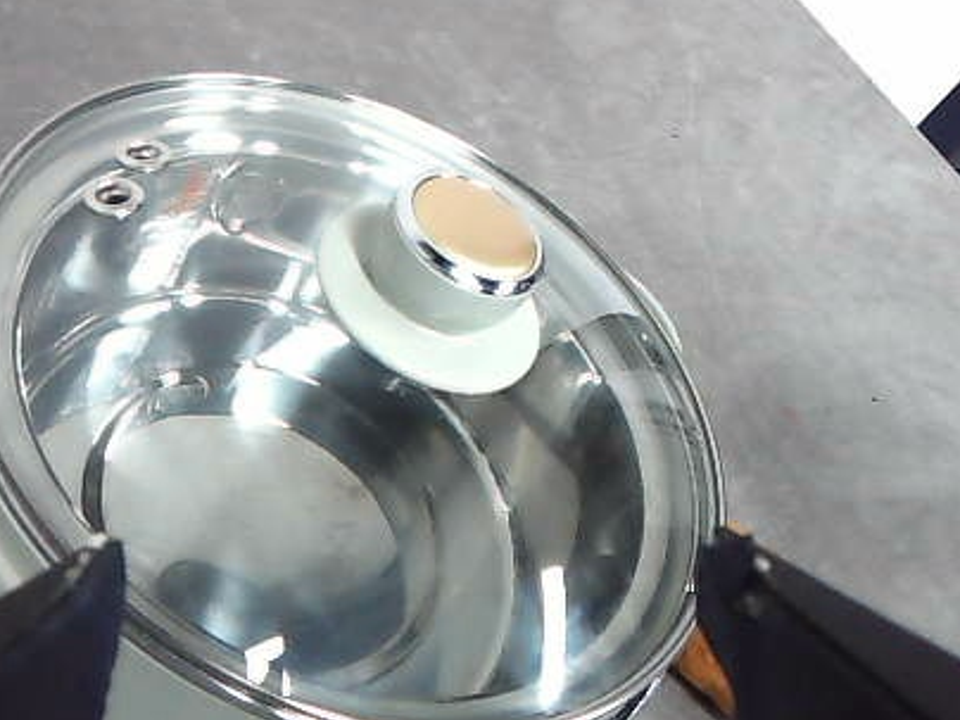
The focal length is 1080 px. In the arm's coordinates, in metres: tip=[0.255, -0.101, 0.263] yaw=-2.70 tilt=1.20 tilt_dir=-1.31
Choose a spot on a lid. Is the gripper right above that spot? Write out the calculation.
Lid: at (324, 398)
Going straight down, the gripper lands: below the picture
Error right in the picture ≈ 0.050 m
Error up in the picture ≈ 0.227 m
Picture right, in the arm's axes = (cos(yaw), sin(yaw)) = (cos(-2.70), sin(-2.70)) = (-0.904, -0.427)
Picture up, in the arm's axes = (-sin(yaw), cos(yaw)) = (0.427, -0.904)
Move = error right × picture right + error up × picture up = 0.050 × (-0.904, -0.427) + 0.227 × (0.427, -0.904) = (0.052, -0.227) m
Goal = tip + move = (0.255, -0.101) + (0.052, -0.227) = (0.307, -0.328) m
Distance to move = √(0.052² + (-0.227)²) = 0.233 m
Lined up (within 0.02 m)? 0.233 ≥ 0.02, so no
